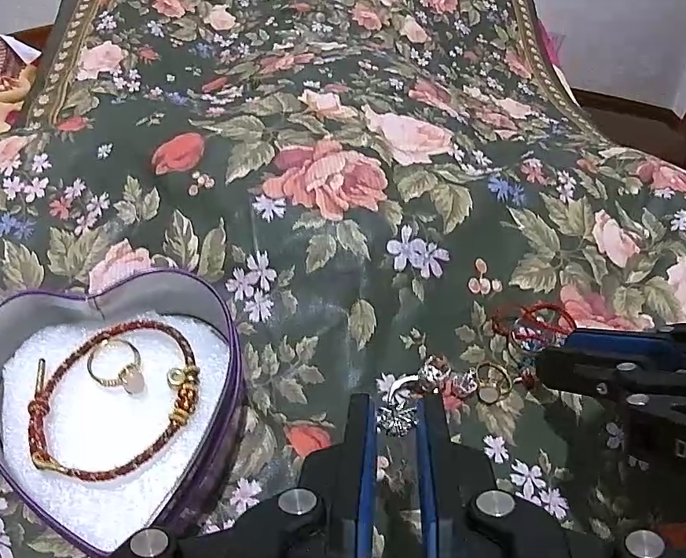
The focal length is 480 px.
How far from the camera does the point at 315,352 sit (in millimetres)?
194

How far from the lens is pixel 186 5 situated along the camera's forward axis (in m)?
0.50

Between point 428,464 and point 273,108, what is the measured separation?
223 millimetres

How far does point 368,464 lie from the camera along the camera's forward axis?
9.2cm

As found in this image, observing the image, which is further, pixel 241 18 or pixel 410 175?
pixel 241 18

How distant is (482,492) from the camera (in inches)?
3.07

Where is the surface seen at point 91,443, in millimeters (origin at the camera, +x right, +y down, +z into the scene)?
(-81, 51, 132)

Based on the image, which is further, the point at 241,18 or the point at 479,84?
the point at 479,84

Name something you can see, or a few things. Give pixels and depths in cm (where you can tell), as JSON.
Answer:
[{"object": "braided bracelet", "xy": [116, 412]}, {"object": "floral bedspread", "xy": [367, 110], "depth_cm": 28.7}, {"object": "heart-shaped box", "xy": [5, 324], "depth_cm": 14.5}, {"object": "gold ring", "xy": [116, 365]}, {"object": "silver ring", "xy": [399, 418]}]

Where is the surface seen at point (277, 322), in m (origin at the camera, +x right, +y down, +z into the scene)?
(-0.027, 0.018, 0.199)

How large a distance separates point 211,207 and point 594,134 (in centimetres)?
56.3

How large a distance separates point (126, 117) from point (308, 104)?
0.11m

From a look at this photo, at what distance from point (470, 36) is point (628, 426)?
675mm

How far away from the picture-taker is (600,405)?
19.7cm

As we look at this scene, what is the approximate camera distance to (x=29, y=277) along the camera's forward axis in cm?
19.1

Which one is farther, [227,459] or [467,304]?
[467,304]

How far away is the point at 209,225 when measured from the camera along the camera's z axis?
0.21 meters

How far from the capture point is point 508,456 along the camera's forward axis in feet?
0.57
